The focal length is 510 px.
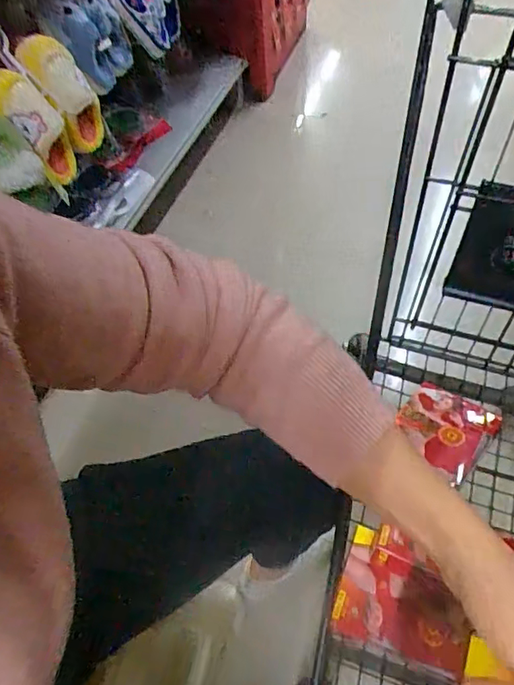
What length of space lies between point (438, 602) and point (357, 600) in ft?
0.282

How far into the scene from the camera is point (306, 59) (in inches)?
94.68

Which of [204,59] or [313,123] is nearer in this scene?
[204,59]

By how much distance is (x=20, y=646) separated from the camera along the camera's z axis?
260 millimetres

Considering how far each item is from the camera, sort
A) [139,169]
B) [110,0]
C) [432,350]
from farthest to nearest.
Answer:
[139,169] > [110,0] > [432,350]

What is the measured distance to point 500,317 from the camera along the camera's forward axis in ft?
2.228

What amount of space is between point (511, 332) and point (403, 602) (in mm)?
373

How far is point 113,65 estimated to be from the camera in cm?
114.6

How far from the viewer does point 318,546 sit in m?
0.978

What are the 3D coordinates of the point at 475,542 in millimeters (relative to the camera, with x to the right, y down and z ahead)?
(124, 113, 289)

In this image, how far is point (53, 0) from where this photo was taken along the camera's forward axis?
1.014m

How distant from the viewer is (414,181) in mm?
767

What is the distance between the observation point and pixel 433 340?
76.4 centimetres

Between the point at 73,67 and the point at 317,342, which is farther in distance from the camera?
the point at 73,67

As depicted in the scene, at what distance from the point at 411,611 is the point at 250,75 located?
1.634m

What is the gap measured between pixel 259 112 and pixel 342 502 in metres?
1.846

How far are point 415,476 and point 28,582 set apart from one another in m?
0.222

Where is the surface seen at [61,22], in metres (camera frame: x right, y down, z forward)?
(-0.399, -0.653, 1.040)

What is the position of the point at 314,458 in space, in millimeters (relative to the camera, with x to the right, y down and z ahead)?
(40, 80, 353)

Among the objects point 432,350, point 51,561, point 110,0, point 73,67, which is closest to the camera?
point 51,561

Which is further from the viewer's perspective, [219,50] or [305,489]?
[219,50]

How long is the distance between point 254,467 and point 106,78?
0.922 m

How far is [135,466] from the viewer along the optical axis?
0.616 m
